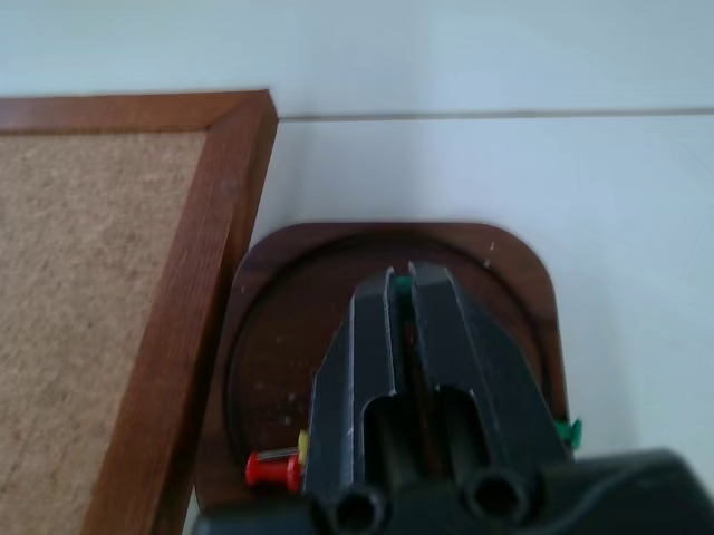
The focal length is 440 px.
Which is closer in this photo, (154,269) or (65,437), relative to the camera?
(65,437)

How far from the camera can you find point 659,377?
0.122m

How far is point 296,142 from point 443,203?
62 mm

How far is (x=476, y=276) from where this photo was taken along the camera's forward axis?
0.133 m

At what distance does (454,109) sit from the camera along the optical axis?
17.6cm

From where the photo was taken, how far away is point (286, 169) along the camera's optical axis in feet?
0.541

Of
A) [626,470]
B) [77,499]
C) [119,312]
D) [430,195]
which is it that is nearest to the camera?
[626,470]

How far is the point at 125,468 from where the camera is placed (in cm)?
10.3

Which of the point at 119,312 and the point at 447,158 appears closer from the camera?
the point at 119,312

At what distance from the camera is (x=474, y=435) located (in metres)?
0.058

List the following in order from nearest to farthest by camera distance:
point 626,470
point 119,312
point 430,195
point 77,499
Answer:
point 626,470, point 77,499, point 119,312, point 430,195

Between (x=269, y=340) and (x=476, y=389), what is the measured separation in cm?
7.2

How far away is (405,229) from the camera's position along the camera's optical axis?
135 millimetres

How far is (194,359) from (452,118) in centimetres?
13.0

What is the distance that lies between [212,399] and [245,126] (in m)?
0.093

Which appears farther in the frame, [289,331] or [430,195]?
[430,195]

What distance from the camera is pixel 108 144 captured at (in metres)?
0.155

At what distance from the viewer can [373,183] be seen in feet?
0.536

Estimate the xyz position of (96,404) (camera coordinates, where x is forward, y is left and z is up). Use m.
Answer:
(0.112, 0.066, -0.035)

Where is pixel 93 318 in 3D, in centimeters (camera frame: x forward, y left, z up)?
(12.2, 7.3, -1.4)

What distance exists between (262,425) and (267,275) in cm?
4.0

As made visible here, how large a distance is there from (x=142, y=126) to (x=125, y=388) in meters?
0.094

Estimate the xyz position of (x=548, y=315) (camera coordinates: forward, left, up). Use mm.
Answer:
(124, -55, -13)
